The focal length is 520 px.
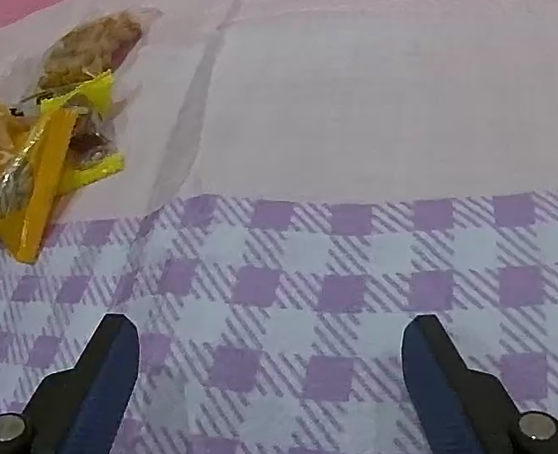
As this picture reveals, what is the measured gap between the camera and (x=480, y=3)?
0.218 m

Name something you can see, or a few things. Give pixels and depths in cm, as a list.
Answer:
- purple-checked tablecloth (525, 276): 13.4 cm

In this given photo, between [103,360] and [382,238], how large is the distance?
9.1 centimetres

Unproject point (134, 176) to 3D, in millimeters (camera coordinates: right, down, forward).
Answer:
(-60, -20, 209)

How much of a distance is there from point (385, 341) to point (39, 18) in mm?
403

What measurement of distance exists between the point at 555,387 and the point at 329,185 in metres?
0.098

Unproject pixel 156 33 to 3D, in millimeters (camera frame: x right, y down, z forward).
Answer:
(-73, -114, 287)

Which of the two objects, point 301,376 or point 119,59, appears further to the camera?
point 119,59

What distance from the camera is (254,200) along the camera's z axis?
6.92 inches

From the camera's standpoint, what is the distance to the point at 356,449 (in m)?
0.119

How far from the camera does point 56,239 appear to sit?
0.199 m

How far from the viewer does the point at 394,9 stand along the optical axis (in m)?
0.233

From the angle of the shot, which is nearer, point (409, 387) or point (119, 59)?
point (409, 387)

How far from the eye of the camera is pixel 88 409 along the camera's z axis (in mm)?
87

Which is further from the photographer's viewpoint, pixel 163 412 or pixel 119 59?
pixel 119 59

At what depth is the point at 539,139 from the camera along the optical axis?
0.526 feet

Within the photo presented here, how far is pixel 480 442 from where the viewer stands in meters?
0.075

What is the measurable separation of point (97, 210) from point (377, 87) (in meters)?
0.124
